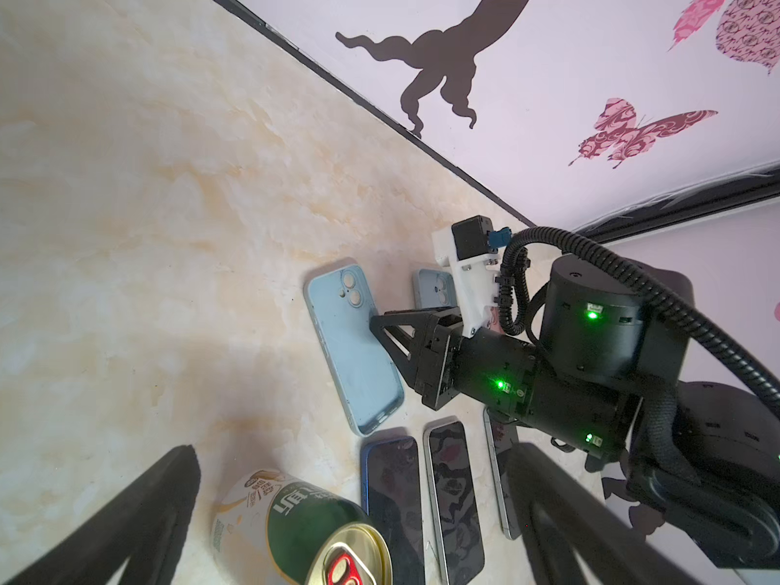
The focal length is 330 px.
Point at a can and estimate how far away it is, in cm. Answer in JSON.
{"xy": [288, 531], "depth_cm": 16.2}
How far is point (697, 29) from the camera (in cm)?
38.8
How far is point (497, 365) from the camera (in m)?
0.25
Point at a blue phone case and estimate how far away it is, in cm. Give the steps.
Pixel: (341, 305)
Edge pixels: (329, 272), (381, 421)
Span in pixels = sqrt((381 - 329)^2 + (421 - 272)^2) = 158 px
Physical span: about 15.2 cm
Depth = focal length * physical span / span in pixels = 330 * 15.2 / 158 = 31.7 cm
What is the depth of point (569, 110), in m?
0.50
